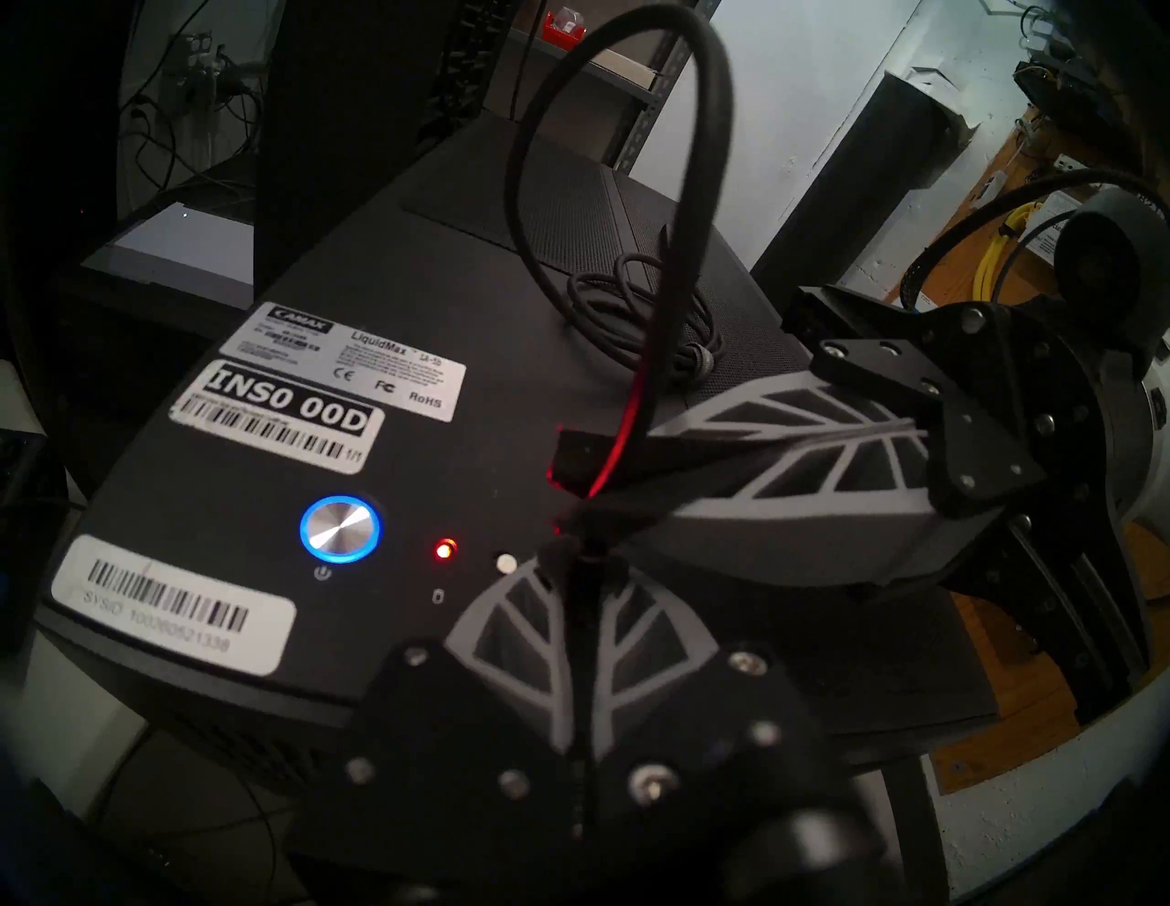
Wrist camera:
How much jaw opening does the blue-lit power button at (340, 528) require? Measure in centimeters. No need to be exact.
2 centimeters.
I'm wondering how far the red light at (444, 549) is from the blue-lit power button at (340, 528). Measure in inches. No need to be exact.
1 inch.
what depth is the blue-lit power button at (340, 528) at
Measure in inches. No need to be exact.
4 inches.
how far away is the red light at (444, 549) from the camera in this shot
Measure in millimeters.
107 millimeters.
